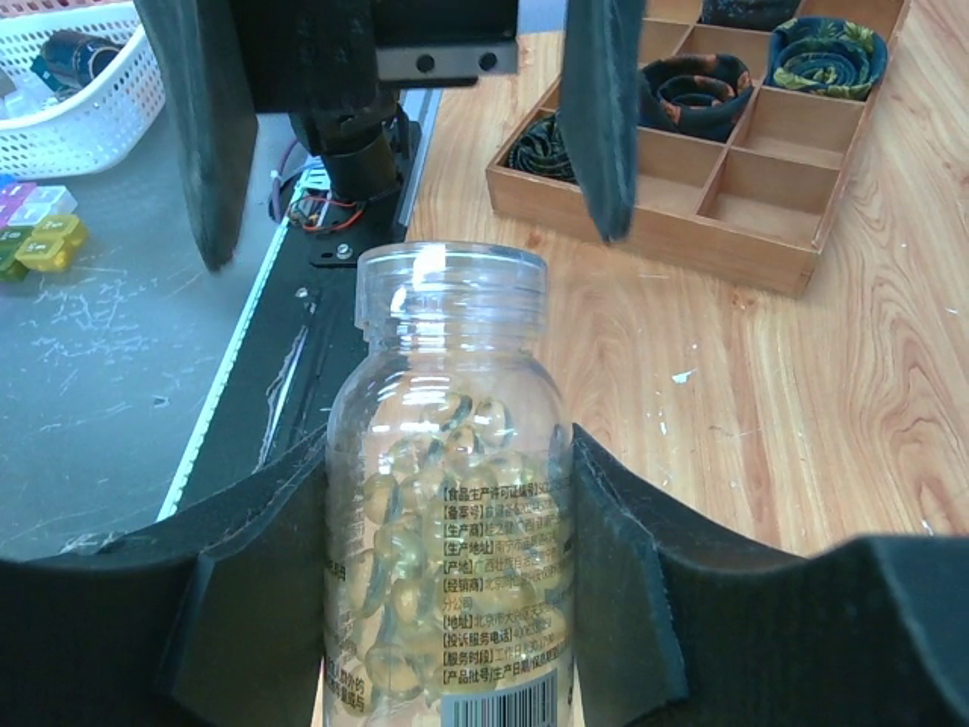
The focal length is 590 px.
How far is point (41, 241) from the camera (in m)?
0.560
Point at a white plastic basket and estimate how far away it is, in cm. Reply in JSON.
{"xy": [88, 132], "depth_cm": 60.7}
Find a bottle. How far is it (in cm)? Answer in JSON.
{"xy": [448, 605], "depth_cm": 9.5}
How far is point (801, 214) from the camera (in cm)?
46.4
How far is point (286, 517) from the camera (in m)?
0.095
